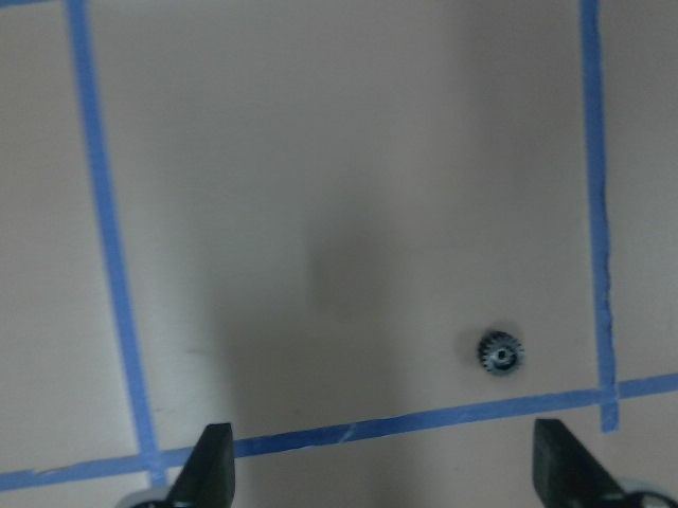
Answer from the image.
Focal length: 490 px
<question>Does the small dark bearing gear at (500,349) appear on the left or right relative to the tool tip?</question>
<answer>right</answer>
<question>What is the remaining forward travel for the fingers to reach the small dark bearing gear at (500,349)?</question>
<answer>9.5 cm</answer>
